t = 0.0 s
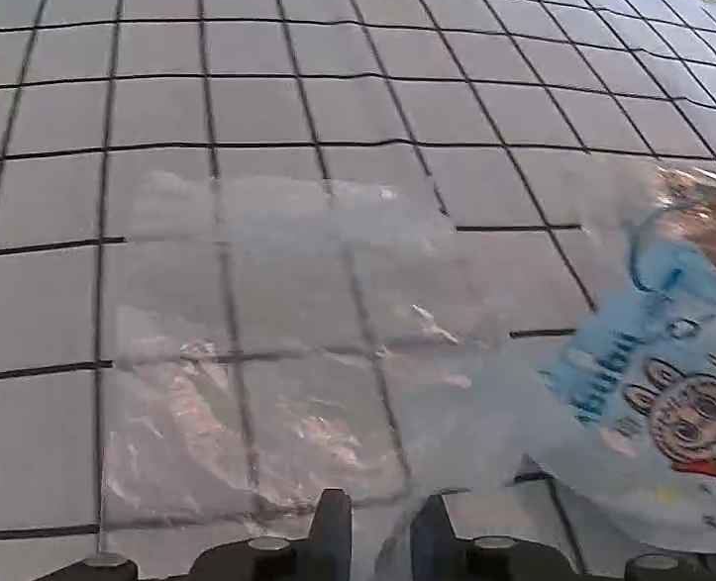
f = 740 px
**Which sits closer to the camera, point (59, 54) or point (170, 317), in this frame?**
point (170, 317)

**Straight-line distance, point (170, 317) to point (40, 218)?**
6.1cm

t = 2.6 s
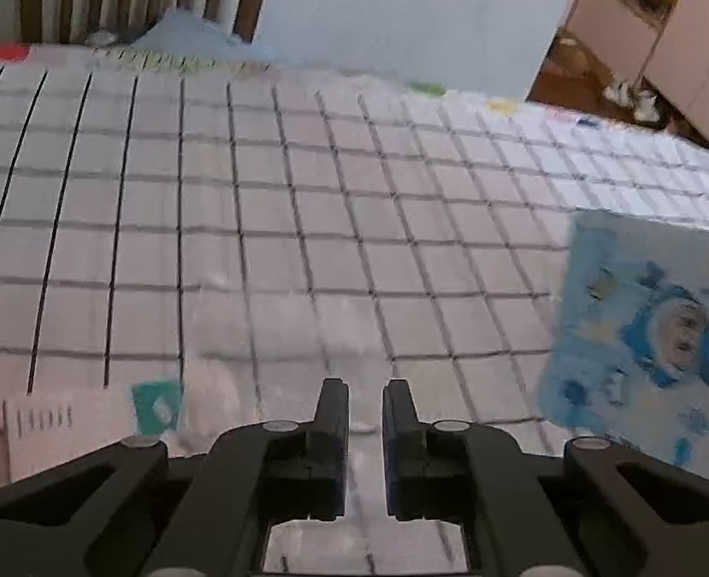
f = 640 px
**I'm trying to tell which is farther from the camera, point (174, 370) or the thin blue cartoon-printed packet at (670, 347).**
point (174, 370)

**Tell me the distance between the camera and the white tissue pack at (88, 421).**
25.8cm

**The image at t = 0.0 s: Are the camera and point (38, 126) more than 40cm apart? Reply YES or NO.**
NO

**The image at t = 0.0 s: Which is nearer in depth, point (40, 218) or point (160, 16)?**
point (40, 218)

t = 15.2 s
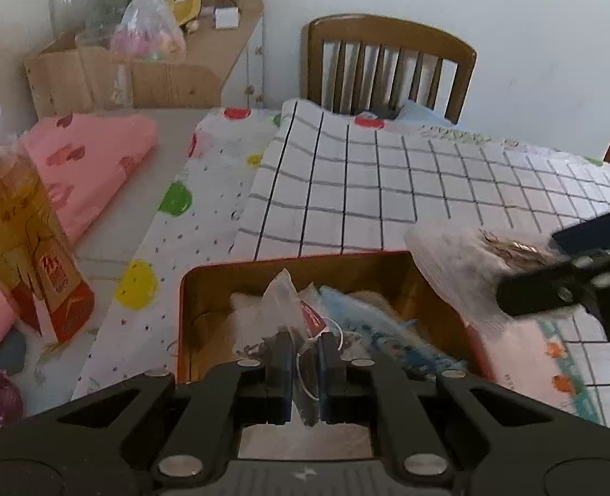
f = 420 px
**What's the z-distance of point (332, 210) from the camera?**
42.8cm

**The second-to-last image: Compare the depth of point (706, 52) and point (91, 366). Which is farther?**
point (706, 52)

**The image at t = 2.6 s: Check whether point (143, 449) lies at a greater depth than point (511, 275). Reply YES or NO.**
NO

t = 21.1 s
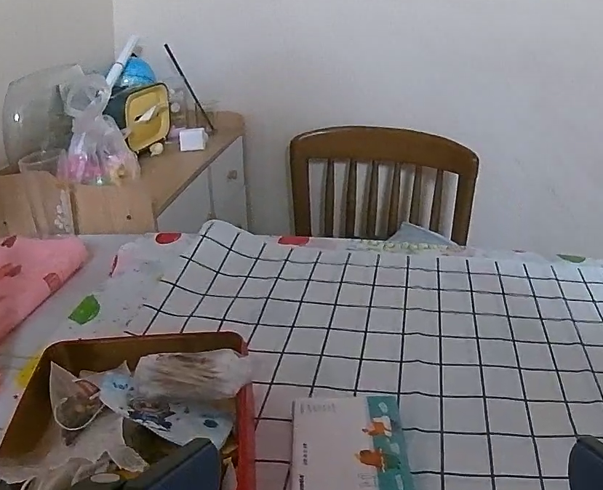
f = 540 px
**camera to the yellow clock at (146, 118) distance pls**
110.4cm

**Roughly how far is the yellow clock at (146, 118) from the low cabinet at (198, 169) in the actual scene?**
19.3cm

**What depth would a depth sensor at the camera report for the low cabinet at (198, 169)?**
103.5cm

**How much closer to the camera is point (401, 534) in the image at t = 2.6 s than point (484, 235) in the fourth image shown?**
112.5cm

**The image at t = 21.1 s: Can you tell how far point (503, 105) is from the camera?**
126.4cm

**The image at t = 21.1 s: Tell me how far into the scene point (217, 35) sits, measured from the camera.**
129.6cm

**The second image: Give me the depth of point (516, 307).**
41.3cm

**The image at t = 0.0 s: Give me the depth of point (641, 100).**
34.5cm

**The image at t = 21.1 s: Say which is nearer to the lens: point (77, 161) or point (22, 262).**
point (22, 262)

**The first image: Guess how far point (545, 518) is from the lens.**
18.1cm

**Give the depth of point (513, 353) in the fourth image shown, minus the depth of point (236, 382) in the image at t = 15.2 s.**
41.1cm

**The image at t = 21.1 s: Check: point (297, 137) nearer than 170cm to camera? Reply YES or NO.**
YES

